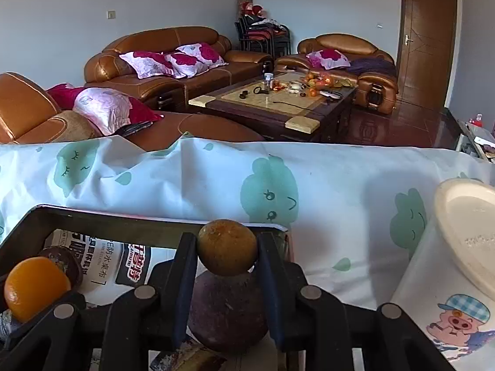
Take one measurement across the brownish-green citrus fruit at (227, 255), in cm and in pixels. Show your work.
True size ≈ 2.5 cm
Endpoints: (227, 219), (227, 276)
Apparent size = 276 − 219 = 57 px
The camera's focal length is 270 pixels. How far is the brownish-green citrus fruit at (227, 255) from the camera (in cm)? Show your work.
Distance = focal length × true size / apparent size = 270 × 2.5 / 57 = 11.8 cm
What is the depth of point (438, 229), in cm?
9.3
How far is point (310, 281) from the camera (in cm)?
17.9
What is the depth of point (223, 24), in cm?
376.6
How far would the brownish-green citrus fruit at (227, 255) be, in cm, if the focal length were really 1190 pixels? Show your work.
Distance = focal length × true size / apparent size = 1190 × 2.5 / 57 = 52.2 cm
